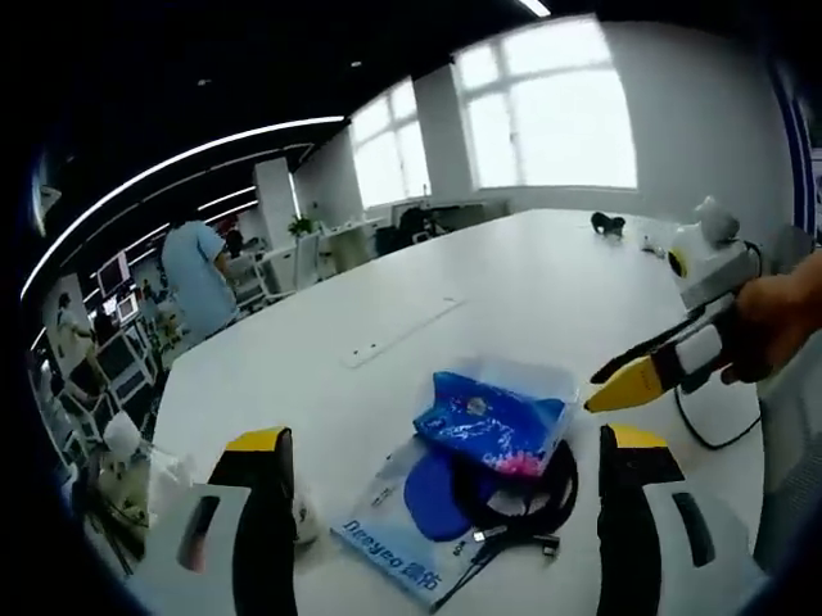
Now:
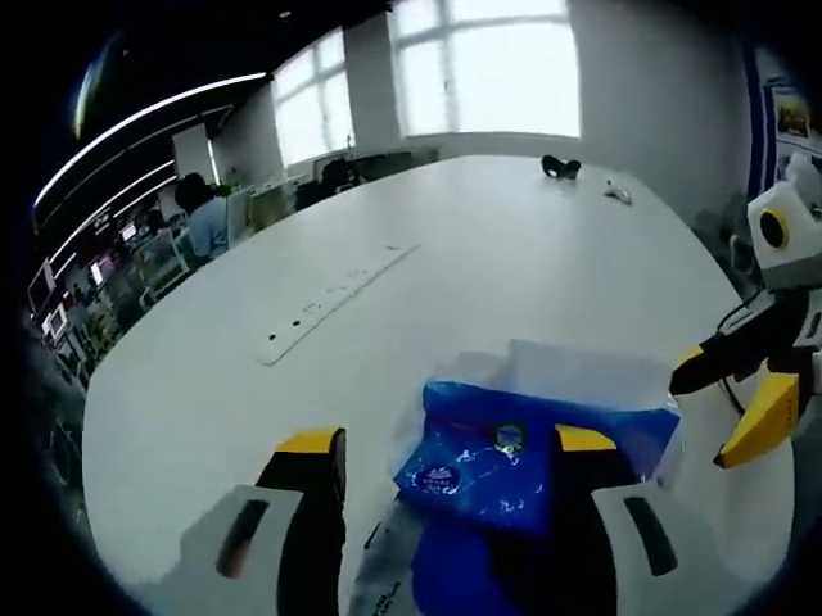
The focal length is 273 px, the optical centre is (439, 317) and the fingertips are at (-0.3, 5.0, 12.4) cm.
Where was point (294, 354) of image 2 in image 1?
[370, 364]
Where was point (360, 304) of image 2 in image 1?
[420, 337]
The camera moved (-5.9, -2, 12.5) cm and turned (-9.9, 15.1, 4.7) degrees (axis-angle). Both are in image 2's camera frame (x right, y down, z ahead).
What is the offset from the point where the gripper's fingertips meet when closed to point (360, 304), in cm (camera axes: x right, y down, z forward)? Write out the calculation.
Match in image 1: (420, 337)
Lens distortion: too large to triangulate
Estimated depth ~ 30.4 cm
Right of the camera ~ -9.1 cm
Down from the camera ~ -1.4 cm
Offset = (right, down, depth) - fingertips = (-9.1, -1.4, 30.4) - (-0.3, 5.0, 12.4) = (-8.8, -6.4, 18.0) cm
Between the fingers? no
